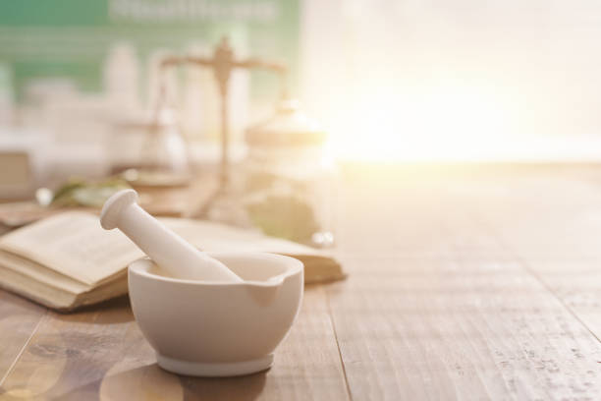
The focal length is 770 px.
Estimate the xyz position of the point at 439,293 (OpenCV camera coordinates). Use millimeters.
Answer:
(172, 115, 958)

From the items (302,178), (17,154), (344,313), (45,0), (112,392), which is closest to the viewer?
(112,392)

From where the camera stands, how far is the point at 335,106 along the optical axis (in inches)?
121

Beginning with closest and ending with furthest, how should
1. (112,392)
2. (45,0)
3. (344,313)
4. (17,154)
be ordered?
(112,392) → (344,313) → (17,154) → (45,0)

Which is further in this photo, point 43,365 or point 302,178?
point 302,178

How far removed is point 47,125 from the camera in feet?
9.75

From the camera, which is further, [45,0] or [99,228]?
[45,0]

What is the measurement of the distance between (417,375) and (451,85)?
2.59 m

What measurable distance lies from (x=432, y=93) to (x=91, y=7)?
4.55 feet

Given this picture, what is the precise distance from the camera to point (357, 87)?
3.10 metres

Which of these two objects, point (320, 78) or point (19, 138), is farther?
point (320, 78)

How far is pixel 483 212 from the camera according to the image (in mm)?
1669

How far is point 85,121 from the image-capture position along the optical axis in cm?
299

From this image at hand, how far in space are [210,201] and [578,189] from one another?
1113 millimetres

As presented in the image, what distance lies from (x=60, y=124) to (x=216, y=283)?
251 cm

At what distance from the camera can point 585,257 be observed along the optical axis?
119cm

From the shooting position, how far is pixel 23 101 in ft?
9.80

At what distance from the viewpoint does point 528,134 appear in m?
3.18

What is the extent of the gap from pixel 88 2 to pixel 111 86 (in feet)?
1.08

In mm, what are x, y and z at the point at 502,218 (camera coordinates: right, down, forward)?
(414, 37, 1583)

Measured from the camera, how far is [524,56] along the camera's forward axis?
312 cm

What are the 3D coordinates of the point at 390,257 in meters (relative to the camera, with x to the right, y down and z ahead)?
(0.14, 0.09, 1.18)

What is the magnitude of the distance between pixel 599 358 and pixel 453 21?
8.33 feet
